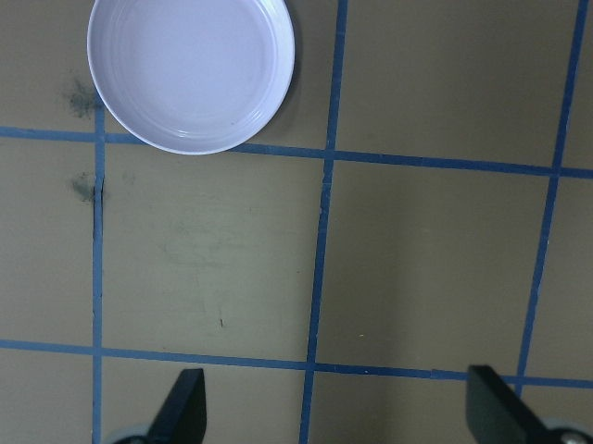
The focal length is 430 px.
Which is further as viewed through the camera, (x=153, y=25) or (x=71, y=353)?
(x=71, y=353)

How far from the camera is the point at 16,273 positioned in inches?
18.37

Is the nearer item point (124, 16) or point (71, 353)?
point (124, 16)

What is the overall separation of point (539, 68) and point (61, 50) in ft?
1.597

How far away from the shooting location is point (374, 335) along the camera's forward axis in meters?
0.479

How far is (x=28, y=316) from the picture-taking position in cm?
47.4

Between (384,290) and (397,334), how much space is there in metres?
0.053

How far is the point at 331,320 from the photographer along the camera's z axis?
1.562 ft

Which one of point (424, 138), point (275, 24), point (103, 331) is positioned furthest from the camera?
point (103, 331)

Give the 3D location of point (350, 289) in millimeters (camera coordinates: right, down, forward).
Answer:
(54, 78, 471)

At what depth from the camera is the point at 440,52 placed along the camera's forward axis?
1.423ft

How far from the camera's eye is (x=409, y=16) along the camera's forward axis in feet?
1.405

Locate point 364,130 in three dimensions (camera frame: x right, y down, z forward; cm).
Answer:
(6.5, -9.2, 44.5)

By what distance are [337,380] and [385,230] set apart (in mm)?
180

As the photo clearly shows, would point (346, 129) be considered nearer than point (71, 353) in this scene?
Yes

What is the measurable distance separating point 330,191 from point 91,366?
333 millimetres

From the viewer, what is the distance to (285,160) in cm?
45.0

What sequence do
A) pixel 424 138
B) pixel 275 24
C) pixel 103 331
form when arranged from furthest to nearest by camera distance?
pixel 103 331
pixel 424 138
pixel 275 24

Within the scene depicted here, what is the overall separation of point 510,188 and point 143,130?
1.261 ft

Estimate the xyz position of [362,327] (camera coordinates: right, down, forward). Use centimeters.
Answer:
(6.8, 12.1, 47.8)

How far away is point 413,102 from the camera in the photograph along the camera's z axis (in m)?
0.441

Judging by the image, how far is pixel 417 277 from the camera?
1.539ft

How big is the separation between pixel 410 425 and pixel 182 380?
17.28 inches
